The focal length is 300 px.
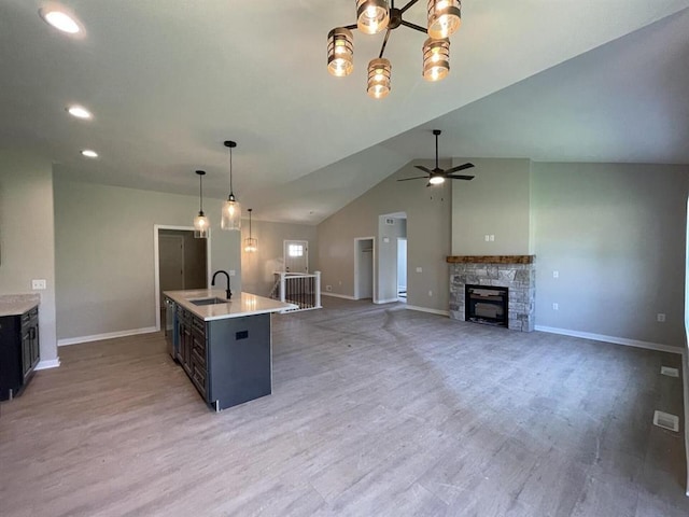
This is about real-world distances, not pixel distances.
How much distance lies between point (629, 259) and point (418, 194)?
4.28m

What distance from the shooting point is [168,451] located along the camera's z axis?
7.22 feet

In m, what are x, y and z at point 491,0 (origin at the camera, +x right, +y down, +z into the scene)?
(0.73, -1.28, 1.48)

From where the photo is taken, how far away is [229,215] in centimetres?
334

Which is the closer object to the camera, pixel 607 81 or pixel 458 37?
pixel 458 37

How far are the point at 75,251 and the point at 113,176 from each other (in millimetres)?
1455

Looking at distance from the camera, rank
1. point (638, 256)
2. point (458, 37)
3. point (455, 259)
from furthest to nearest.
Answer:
point (455, 259) → point (638, 256) → point (458, 37)

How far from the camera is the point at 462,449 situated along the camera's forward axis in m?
2.24

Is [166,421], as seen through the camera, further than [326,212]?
No

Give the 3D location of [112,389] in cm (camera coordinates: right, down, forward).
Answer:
(-250, 141, 321)

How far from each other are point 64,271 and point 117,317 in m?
1.07

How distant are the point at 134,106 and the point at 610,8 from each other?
3245 millimetres

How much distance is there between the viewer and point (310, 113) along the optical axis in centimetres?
269

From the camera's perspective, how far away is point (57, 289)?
475 cm

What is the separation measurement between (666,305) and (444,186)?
14.2 ft

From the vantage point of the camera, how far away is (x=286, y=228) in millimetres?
10719

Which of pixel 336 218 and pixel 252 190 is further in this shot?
pixel 336 218

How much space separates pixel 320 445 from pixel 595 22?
10.5 ft

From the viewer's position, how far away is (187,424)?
8.38 ft

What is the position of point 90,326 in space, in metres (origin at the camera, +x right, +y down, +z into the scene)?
(-4.25, 1.15, 5.00)

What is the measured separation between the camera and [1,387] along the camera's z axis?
2922 millimetres

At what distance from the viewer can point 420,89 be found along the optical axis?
2.29m

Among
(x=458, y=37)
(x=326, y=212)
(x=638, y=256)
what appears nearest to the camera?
(x=458, y=37)
